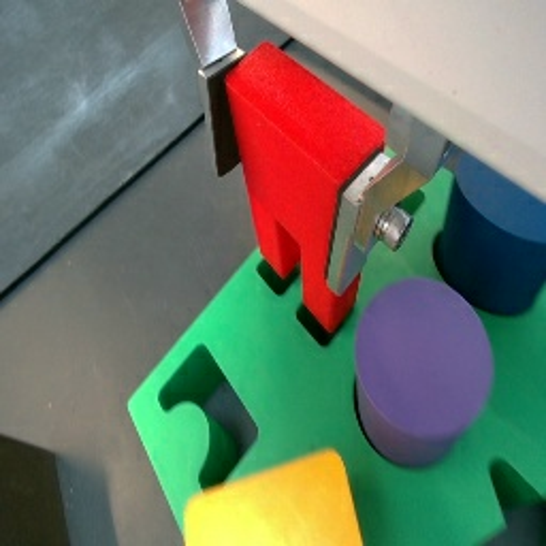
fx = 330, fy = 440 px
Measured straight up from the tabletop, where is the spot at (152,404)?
0.049 metres

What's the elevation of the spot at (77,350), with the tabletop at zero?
0.000 metres

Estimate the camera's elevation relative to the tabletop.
0.232 metres

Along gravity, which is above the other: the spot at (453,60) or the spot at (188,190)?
the spot at (453,60)

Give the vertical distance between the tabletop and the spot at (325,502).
0.099 metres

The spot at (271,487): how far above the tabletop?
0.099 metres

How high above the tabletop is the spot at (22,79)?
0.090 metres

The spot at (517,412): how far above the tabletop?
0.049 metres

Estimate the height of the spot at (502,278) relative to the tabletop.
0.075 metres

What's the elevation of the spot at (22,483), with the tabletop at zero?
0.034 metres

